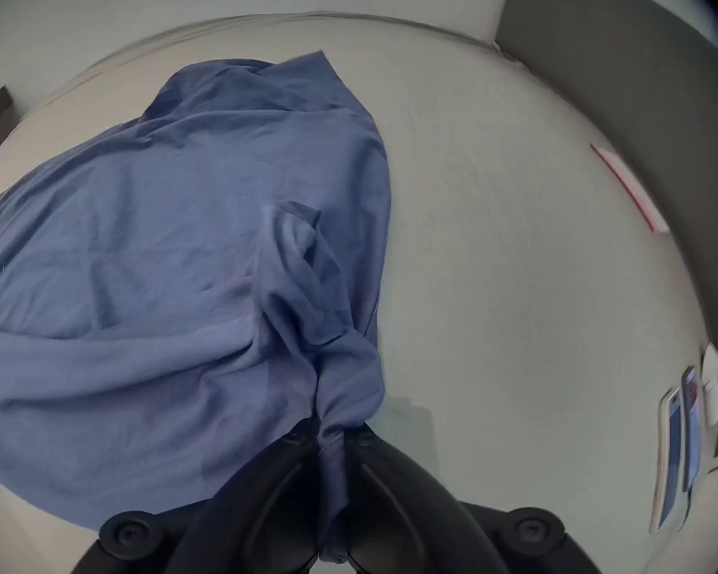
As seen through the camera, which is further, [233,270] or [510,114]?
[510,114]

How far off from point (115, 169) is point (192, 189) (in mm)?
101

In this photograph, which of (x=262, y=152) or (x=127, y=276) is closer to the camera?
(x=127, y=276)

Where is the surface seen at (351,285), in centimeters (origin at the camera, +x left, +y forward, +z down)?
(0.4, 14.5, -0.1)

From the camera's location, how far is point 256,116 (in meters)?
0.195

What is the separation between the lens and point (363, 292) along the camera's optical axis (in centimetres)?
14.3

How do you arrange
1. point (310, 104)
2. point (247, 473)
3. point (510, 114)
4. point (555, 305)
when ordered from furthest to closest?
point (510, 114) > point (310, 104) > point (555, 305) > point (247, 473)

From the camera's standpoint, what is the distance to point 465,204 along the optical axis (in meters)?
0.184

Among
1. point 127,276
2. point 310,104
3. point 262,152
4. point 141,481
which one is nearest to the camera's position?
point 141,481

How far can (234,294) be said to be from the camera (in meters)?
0.135

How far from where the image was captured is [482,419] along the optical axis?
4.61 inches

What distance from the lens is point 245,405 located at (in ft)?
0.383

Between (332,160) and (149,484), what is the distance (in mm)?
234

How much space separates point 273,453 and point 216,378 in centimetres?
6.4

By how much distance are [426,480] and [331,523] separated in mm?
44

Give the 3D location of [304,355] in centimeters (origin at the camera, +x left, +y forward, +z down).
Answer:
(2.4, 11.7, 3.1)

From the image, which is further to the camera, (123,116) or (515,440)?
(123,116)

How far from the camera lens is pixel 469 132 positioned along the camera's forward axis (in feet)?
0.801

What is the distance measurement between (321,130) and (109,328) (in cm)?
20.9

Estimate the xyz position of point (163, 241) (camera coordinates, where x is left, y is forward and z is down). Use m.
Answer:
(0.129, 0.149, -0.034)

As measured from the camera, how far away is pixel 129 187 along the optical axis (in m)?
0.159

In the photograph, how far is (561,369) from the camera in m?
0.136

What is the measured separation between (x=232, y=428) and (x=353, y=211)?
0.454ft
